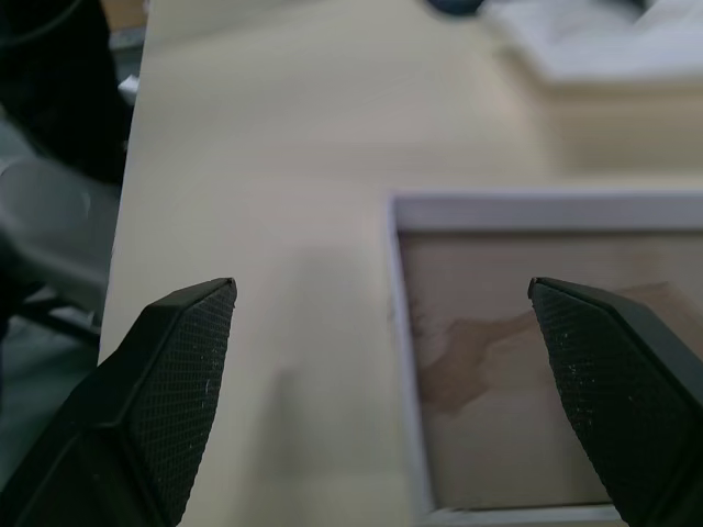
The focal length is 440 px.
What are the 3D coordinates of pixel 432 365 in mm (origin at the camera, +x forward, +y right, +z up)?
(124, 25, -29)

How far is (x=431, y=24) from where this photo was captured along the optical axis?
243 millimetres

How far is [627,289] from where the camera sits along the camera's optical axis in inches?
5.62

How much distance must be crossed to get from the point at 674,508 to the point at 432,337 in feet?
0.240

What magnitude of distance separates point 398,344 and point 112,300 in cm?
9.6

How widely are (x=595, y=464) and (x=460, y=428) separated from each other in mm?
41

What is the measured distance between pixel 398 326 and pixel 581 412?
0.060 m

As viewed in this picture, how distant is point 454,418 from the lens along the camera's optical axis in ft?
0.375

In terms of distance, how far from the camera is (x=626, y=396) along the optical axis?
0.067m

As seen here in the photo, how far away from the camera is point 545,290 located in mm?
96

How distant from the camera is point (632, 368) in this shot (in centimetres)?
6.6

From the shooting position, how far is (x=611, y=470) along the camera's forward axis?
0.070 metres

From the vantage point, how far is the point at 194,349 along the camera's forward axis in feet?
0.250

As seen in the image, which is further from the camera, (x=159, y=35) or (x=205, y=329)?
(x=159, y=35)

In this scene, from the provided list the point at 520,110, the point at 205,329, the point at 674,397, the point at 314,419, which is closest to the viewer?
the point at 674,397

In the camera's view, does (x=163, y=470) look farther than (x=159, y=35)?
No

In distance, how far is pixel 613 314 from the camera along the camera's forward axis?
0.073 m

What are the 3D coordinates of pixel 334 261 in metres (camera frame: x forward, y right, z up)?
(0.147, -0.004, 0.000)

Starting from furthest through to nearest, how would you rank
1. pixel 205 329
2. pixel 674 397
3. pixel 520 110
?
pixel 520 110, pixel 205 329, pixel 674 397

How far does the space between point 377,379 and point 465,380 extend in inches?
0.96

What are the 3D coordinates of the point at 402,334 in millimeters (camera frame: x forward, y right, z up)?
(130, 17, -21)

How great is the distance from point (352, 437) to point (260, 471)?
0.99 inches

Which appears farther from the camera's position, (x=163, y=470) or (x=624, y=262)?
(x=624, y=262)
